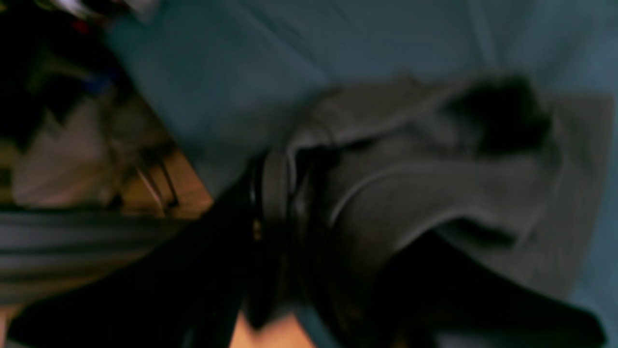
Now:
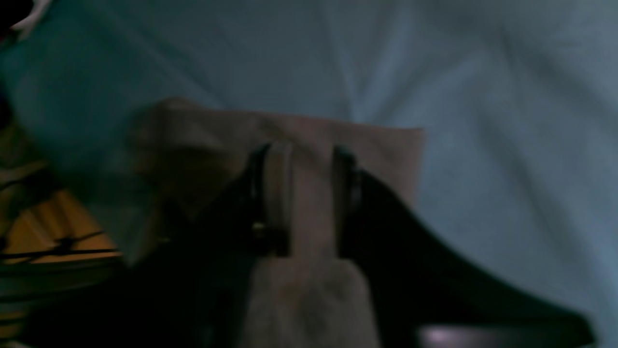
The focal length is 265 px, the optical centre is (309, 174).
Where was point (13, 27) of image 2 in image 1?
[139, 10]
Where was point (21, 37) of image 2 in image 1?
[141, 18]
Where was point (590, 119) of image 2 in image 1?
out of view
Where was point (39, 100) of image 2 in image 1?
[159, 76]
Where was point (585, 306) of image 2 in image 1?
out of view
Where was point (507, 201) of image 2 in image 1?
out of view
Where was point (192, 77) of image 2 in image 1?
[298, 49]
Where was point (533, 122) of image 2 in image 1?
out of view
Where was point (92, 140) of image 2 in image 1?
[202, 114]
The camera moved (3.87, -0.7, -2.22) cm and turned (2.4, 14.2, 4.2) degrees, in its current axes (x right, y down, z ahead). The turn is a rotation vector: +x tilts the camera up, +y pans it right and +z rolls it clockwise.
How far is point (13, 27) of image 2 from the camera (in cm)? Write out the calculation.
Match in image 1: (139, 10)
Lens distortion: too large to triangulate
Estimated depth ≈ 32.3 cm
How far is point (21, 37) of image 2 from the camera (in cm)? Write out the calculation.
Match in image 1: (141, 18)
Lens distortion: too large to triangulate
Estimated depth ≈ 32.3 cm
